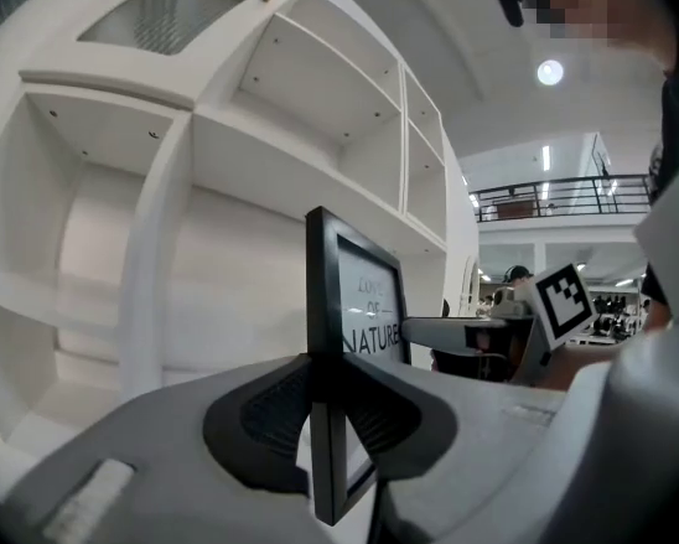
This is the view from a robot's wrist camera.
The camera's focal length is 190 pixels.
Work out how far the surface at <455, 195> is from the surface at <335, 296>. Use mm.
1773 mm

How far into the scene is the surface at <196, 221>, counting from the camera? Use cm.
34.4 cm

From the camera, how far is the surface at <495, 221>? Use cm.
340.2 cm

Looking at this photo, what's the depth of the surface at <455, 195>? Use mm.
1409 mm

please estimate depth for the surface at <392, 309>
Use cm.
17.5 cm

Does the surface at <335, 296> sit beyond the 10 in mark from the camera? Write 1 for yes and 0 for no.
0

